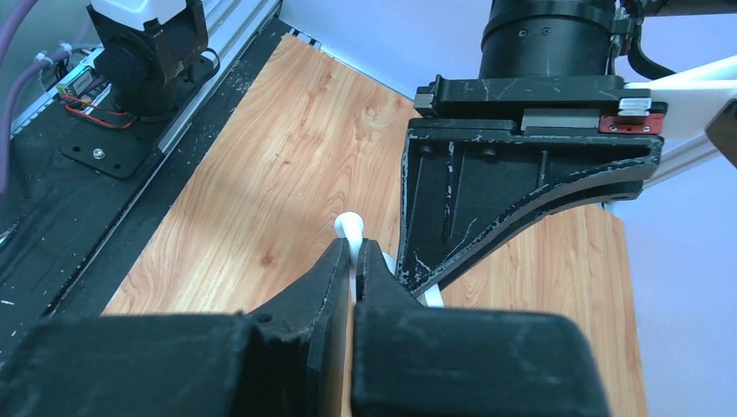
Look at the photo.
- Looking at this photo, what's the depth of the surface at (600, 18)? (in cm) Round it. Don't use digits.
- Sixteen centimetres
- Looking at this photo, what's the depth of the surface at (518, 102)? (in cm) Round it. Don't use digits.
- Fifteen centimetres
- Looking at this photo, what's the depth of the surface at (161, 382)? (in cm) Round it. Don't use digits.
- Three centimetres
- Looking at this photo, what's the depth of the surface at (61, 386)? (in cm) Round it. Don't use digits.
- Three centimetres
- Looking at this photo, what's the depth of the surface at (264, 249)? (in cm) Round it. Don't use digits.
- Forty-two centimetres
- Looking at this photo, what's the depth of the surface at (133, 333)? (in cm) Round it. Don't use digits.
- Three centimetres
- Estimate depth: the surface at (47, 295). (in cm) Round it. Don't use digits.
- Thirty-two centimetres
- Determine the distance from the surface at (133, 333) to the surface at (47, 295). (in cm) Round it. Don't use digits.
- Thirty-nine centimetres
